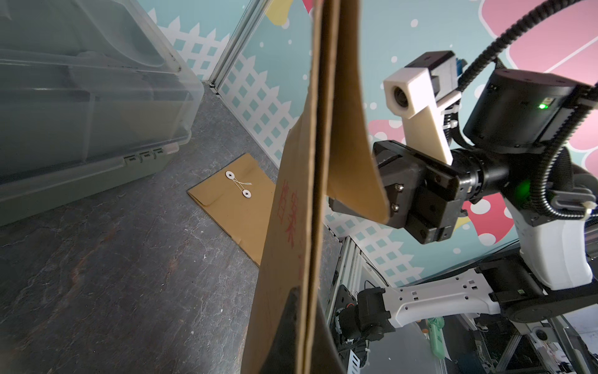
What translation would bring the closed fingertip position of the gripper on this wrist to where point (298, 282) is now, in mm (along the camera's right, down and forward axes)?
(-1, -19, -26)

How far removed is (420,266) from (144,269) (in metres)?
0.811

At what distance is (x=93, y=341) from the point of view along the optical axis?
255mm

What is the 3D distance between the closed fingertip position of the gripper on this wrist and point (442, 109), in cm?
17.4

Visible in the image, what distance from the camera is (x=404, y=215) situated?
0.673 ft

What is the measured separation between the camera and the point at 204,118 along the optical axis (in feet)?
1.978

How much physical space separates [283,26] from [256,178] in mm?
442

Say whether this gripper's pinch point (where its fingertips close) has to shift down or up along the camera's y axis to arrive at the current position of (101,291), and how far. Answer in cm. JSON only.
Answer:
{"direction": "down", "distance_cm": 8.8}

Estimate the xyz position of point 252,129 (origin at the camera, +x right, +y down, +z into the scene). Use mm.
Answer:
(-190, -186, 802)

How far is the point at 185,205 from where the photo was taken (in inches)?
16.75

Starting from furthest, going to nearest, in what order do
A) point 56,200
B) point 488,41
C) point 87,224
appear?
point 488,41 > point 87,224 > point 56,200

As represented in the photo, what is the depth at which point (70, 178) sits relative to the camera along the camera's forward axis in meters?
0.236

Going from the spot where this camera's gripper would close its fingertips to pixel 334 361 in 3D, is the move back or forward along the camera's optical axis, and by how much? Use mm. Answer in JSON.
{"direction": "back", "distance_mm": 37}

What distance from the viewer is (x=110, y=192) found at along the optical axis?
13.71 inches

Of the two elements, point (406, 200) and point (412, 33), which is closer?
point (406, 200)

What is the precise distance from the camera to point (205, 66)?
68.5cm

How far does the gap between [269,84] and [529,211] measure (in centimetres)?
69.7

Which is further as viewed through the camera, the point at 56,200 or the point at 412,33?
the point at 412,33

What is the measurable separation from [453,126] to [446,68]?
2.54 inches

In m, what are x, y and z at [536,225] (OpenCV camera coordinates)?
(0.261, 0.046, 0.232)

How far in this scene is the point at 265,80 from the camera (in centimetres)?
71.6

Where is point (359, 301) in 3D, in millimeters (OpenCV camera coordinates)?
(136, 261, 488)

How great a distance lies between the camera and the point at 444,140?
0.180 metres

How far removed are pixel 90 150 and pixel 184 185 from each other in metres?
0.208

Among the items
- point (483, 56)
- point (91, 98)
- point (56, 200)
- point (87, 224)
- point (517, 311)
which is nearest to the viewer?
point (483, 56)

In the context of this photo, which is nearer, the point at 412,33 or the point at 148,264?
the point at 148,264

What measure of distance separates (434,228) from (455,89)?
0.367 ft
